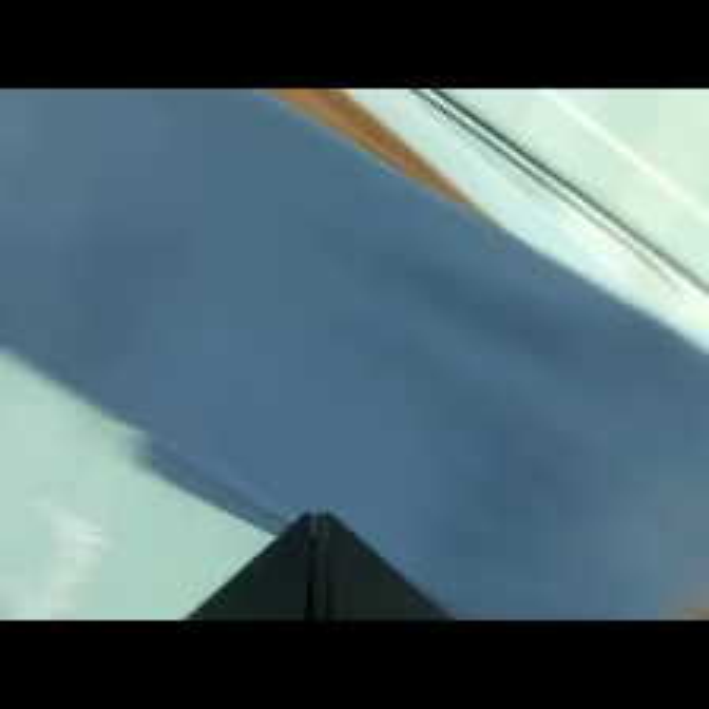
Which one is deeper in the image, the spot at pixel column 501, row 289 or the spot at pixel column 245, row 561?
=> The spot at pixel column 245, row 561
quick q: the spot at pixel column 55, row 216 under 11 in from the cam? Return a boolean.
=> False
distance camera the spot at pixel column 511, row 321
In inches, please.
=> 14.4 in
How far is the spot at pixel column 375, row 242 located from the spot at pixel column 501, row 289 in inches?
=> 2.7 in
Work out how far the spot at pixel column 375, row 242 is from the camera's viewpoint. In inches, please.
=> 14.5 in
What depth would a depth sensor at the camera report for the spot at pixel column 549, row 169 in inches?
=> 14.2 in
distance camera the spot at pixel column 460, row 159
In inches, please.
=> 14.3 in
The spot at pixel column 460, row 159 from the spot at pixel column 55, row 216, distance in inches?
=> 8.4 in
